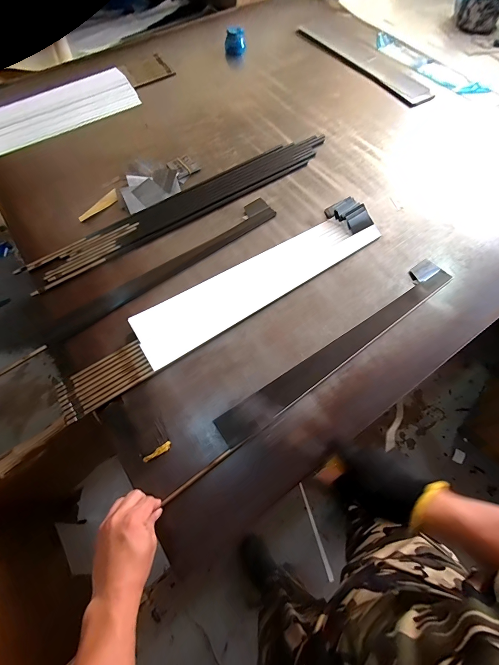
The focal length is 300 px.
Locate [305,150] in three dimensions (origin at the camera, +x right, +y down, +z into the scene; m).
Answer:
(0.152, -0.498, 0.811)

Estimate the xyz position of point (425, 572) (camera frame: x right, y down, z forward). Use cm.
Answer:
(26.0, 35.3, 43.8)

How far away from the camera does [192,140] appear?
82.4cm

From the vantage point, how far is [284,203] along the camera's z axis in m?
0.731

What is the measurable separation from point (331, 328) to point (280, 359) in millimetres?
123

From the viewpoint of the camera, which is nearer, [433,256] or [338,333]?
[338,333]

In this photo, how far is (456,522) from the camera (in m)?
0.341

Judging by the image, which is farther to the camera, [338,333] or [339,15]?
[339,15]

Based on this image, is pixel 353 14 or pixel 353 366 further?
pixel 353 14

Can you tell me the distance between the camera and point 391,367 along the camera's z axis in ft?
1.856

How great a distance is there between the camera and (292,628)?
1.569ft

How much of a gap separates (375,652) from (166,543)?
0.983m

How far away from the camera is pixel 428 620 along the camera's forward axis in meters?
0.283

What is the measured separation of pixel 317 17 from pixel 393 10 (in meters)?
0.280

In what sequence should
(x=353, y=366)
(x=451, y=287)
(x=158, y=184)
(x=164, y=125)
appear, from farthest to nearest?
(x=164, y=125) → (x=158, y=184) → (x=451, y=287) → (x=353, y=366)

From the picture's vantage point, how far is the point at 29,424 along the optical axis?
1.316 meters

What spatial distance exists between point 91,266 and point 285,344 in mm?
459

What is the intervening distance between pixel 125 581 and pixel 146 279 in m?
0.511

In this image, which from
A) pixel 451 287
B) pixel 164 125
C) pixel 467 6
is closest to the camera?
pixel 451 287

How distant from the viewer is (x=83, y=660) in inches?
11.29

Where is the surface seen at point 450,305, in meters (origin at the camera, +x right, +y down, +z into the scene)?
(0.410, -0.056, 0.606)

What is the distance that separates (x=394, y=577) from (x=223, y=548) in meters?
0.855

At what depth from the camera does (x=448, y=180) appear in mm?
1057
